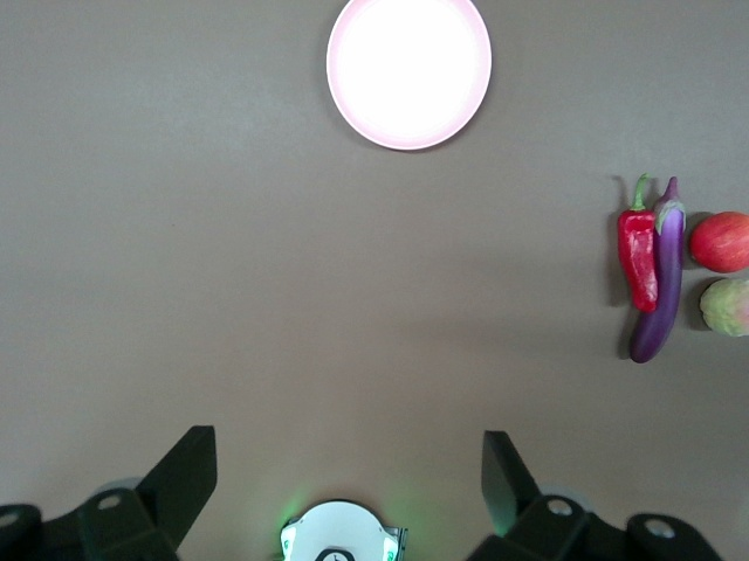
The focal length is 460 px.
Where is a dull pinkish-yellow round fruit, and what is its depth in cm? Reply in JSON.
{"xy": [723, 303], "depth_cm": 58.7}
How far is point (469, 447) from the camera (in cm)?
69.2
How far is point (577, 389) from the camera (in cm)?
66.7
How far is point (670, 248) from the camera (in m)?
0.571
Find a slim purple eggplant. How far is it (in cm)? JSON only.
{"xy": [653, 326], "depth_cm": 60.3}
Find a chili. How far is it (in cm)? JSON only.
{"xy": [636, 221], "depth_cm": 57.6}
